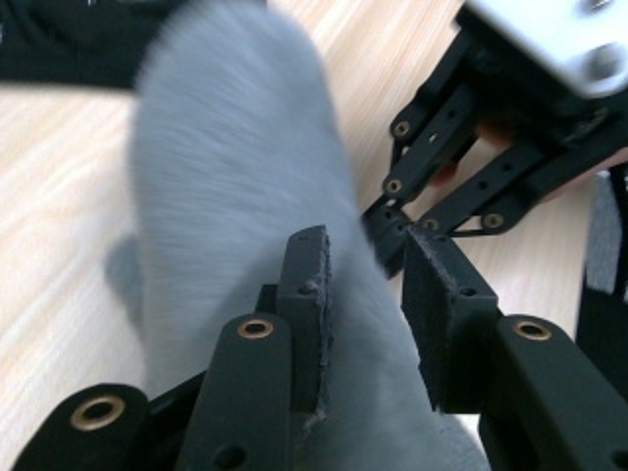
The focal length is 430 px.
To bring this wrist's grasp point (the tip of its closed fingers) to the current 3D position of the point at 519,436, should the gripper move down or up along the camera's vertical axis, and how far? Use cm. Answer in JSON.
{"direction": "down", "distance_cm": 2.5}

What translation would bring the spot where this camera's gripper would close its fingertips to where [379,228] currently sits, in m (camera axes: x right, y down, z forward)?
(0.012, -0.009, 0.059)

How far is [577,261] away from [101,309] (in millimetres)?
248

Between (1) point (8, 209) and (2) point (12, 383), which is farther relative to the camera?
(1) point (8, 209)

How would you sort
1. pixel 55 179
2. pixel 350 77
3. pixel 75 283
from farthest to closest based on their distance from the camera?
pixel 350 77 → pixel 55 179 → pixel 75 283

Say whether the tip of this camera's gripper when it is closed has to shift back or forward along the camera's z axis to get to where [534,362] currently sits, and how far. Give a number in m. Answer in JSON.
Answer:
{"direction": "back", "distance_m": 0.050}

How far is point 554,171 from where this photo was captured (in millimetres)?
140

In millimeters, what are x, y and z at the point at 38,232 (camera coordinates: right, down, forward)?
(-121, -1, 190)

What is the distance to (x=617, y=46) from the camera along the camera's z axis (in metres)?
0.106

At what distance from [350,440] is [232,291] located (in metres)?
0.055

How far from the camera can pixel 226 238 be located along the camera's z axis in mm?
132

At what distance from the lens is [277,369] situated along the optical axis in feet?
0.200

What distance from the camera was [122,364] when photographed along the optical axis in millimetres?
172

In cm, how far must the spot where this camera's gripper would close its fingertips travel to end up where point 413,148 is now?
7.4

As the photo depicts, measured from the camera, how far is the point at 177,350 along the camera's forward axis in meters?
0.127

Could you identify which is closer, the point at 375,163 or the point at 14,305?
the point at 14,305

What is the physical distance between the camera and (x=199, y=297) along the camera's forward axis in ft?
0.418

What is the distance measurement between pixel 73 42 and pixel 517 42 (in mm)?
210

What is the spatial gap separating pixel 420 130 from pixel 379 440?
0.122 meters

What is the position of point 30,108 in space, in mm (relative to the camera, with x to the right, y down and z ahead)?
(-144, -64, 218)

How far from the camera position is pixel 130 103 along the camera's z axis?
231mm

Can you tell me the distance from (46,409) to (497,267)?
214 mm

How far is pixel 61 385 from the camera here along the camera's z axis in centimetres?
16.4

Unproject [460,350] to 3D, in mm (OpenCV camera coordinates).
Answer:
(27, 21, 76)

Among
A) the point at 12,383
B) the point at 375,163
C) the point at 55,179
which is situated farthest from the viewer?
the point at 375,163

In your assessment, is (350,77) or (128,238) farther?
(350,77)

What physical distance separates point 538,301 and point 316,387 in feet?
0.609
